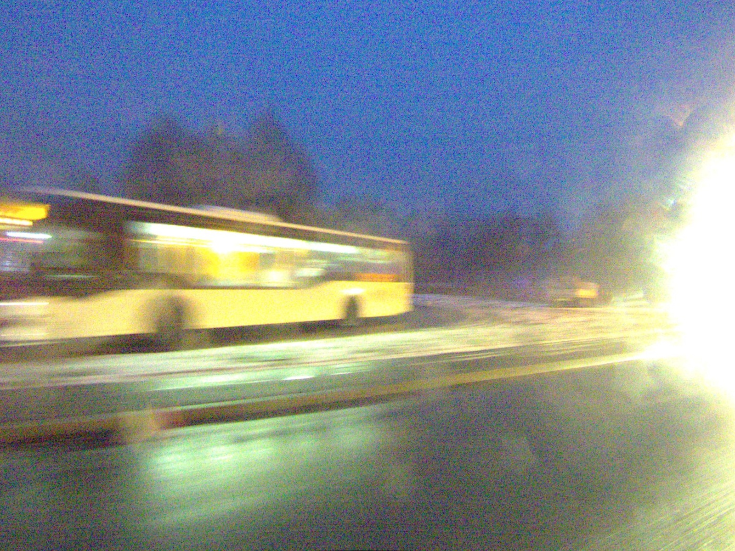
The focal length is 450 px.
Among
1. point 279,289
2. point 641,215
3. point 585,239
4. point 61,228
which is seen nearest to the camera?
point 61,228

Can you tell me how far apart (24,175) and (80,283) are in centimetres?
207

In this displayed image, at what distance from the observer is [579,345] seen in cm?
888

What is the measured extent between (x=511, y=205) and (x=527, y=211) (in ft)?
5.88

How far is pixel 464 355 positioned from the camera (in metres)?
7.73

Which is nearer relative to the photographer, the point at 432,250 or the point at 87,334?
the point at 87,334

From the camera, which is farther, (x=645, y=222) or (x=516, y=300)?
(x=645, y=222)

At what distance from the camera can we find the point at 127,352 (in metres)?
7.53

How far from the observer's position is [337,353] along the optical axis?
770cm

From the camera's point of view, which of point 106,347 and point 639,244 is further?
point 639,244

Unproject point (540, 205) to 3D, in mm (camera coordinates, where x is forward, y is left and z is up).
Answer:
(50343, -19225, 7511)

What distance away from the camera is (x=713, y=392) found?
237 inches

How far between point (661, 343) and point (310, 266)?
8.79m

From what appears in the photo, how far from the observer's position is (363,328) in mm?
12053

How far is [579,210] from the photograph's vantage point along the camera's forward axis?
48.8 metres

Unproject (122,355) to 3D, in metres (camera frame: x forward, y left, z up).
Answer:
(7.27, 3.94, -1.24)

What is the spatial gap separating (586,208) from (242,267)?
1809 inches

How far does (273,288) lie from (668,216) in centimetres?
3956

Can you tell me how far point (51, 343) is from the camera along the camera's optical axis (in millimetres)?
8113

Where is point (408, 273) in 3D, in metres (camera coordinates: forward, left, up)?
(16.64, -1.49, 0.06)

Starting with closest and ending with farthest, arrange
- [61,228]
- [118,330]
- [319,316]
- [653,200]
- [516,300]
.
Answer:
[61,228] → [118,330] → [319,316] → [516,300] → [653,200]

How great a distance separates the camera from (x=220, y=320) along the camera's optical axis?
10.8 metres

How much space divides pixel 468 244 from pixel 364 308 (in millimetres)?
38824
